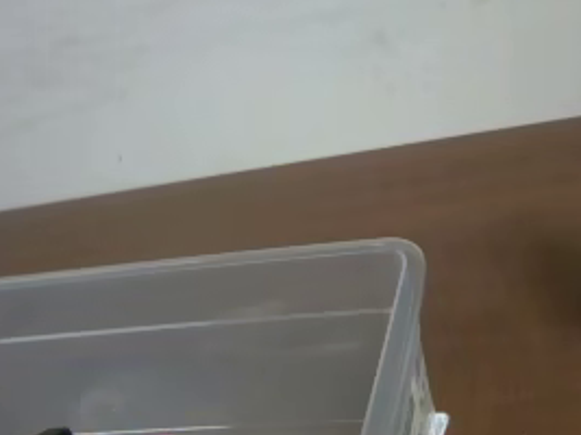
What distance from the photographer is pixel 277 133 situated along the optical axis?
0.67 m

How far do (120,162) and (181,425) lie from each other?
0.38m

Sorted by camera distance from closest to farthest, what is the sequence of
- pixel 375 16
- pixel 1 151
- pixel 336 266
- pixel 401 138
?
pixel 336 266 → pixel 375 16 → pixel 401 138 → pixel 1 151

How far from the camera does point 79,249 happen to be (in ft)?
2.11

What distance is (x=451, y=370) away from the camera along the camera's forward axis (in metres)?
0.36

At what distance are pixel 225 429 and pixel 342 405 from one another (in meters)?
0.07

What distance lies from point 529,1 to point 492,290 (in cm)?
28.0

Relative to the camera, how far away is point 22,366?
15.38 inches

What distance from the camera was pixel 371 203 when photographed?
0.56 metres

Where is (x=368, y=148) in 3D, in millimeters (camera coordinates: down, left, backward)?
(-64, -74, -654)

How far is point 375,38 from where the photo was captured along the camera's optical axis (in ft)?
1.97

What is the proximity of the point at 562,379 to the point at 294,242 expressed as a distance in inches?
10.14

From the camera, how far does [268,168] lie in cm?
67.8

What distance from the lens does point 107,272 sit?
349 mm

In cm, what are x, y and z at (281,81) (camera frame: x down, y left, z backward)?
(-12.1, 0.5, -63.9)

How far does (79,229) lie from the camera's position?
0.67 meters

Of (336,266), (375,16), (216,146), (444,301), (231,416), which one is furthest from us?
(216,146)

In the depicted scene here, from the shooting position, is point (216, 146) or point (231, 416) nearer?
point (231, 416)

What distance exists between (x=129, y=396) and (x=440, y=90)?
373 millimetres

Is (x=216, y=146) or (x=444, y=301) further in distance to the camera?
(x=216, y=146)

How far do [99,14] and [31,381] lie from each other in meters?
0.36

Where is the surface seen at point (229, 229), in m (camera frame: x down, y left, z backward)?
(0.010, 0.046, -0.592)

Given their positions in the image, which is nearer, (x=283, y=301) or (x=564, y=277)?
(x=283, y=301)
